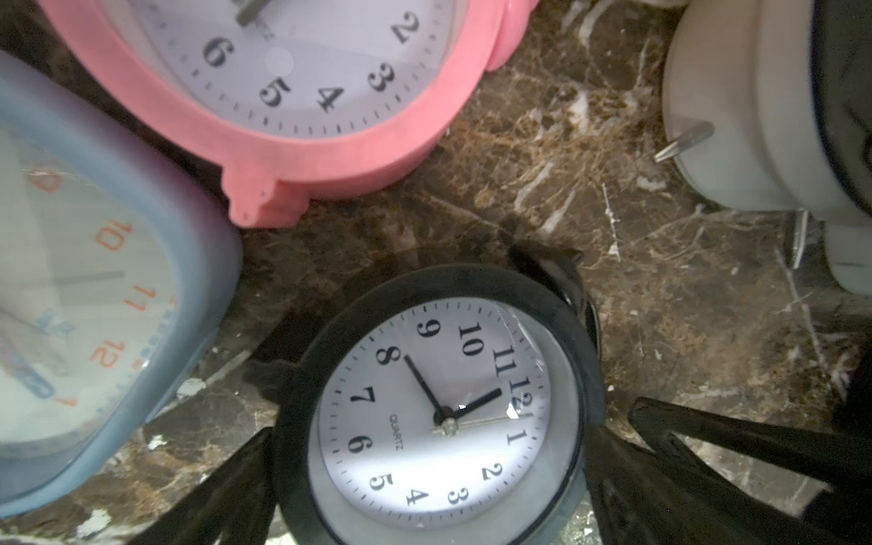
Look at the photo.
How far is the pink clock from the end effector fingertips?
10.2 centimetres
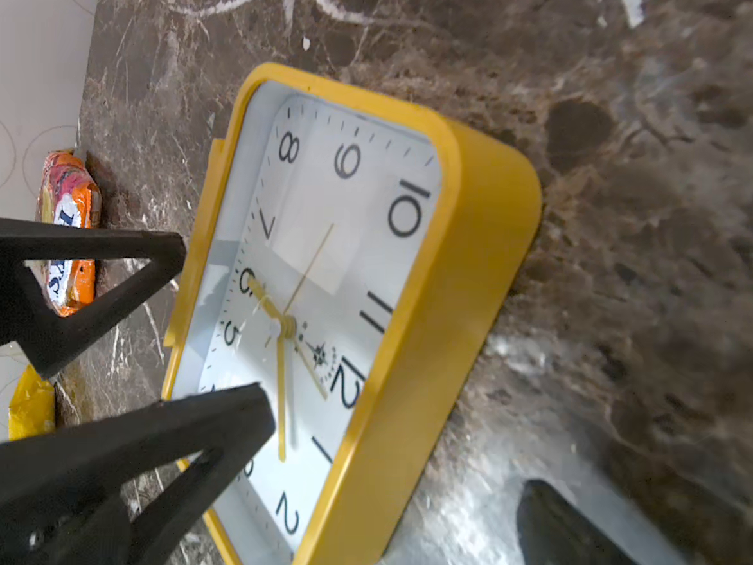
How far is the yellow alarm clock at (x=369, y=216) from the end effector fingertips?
6.9 centimetres
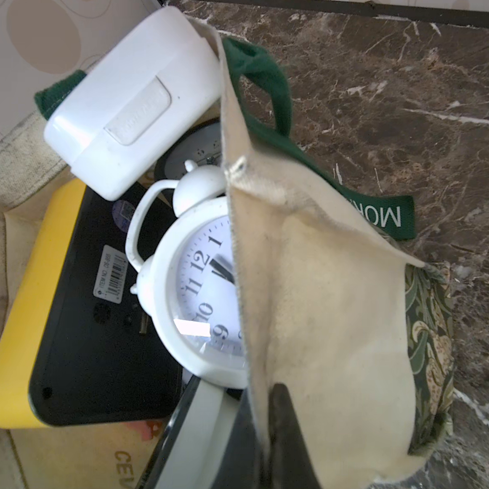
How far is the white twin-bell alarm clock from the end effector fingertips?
6.2 centimetres
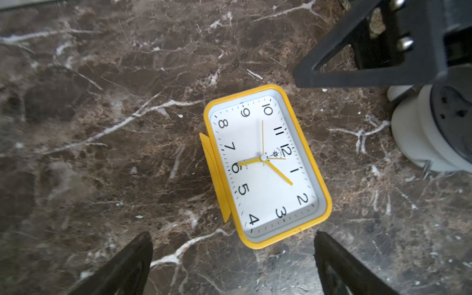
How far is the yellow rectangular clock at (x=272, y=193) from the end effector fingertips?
8.8 centimetres
